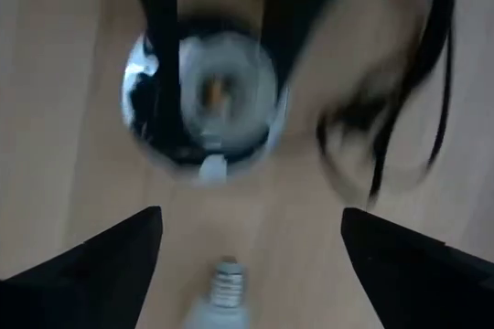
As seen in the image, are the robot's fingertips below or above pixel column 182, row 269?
The robot's fingertips appear above pixel column 182, row 269 in the image.
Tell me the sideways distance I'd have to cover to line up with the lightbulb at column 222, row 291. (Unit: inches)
It comes to 0.4 inches to the left.
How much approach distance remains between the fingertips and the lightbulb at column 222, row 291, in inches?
3.2 inches along the approach axis.
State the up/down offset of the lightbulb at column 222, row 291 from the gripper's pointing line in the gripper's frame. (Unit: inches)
You need 4.4 inches down.
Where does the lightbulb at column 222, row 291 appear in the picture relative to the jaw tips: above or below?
In the picture, the lightbulb at column 222, row 291 is below the jaw tips.
